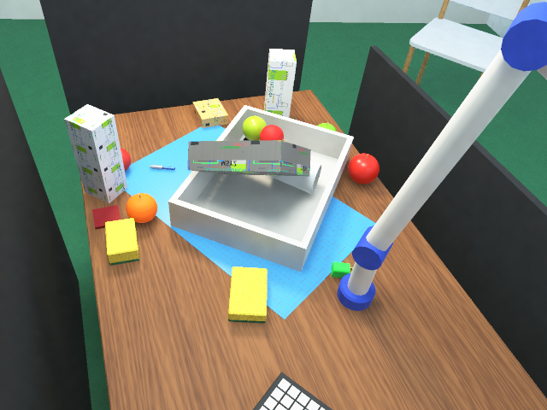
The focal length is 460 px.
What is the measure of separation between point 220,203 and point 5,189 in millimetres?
431

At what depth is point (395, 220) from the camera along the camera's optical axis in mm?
710

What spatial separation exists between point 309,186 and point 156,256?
0.374m

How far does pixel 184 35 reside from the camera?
4.185 feet

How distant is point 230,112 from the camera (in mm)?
1314

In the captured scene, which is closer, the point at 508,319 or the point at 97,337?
the point at 508,319

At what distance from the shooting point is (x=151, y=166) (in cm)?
110.9

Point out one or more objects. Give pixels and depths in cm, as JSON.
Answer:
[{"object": "sponge", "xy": [121, 242], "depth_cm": 90.6}, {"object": "box", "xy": [249, 157], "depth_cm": 90.7}, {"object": "tile", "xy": [105, 215], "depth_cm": 98.9}]

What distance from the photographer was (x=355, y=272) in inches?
32.92

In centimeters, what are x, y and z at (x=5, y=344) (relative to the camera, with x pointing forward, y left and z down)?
(69.5, 40.8, 21.3)

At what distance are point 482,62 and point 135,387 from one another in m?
2.177

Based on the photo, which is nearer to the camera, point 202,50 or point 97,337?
point 202,50

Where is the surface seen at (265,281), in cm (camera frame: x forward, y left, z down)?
(87.9, 1.6, 14.7)

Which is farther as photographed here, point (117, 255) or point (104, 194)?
point (104, 194)

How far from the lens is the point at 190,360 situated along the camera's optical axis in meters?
0.786

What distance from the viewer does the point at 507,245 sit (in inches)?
41.73

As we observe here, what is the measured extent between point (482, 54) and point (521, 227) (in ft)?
5.249

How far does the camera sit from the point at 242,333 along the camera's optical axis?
32.69 inches
